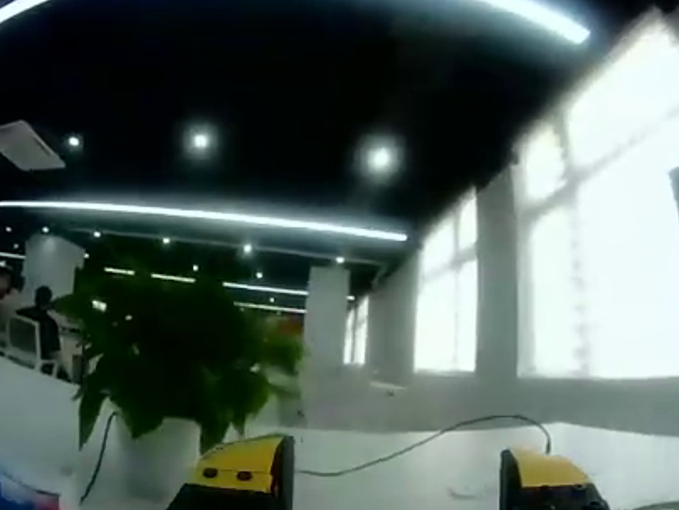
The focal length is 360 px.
Now determine: the spot at pixel (415, 355) or the spot at pixel (562, 192), which is farther from the camera? Return JSON. Answer: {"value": "spot at pixel (415, 355)"}
Now determine: the spot at pixel (316, 300) or the spot at pixel (642, 495), which is farther from the camera? Return JSON. Answer: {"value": "spot at pixel (316, 300)"}
Now determine: the spot at pixel (308, 280) or the spot at pixel (550, 361), which is farther from the camera? Return JSON. Answer: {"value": "spot at pixel (308, 280)"}
